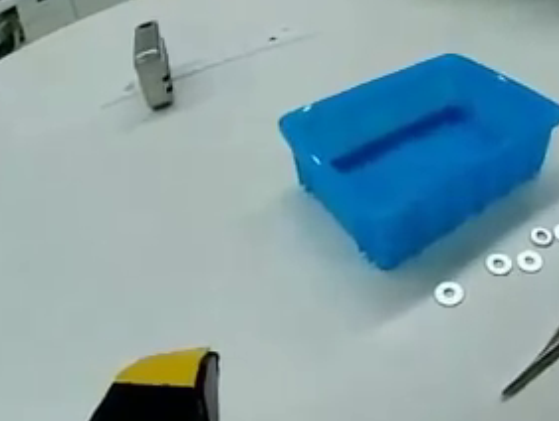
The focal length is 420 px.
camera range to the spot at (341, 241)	27 cm
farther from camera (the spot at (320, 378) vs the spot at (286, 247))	the spot at (286, 247)
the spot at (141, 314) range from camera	26 cm
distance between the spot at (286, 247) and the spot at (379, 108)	13 cm
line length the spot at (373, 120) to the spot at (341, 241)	10 cm
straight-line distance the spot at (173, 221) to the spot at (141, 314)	8 cm
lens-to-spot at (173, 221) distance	32 cm
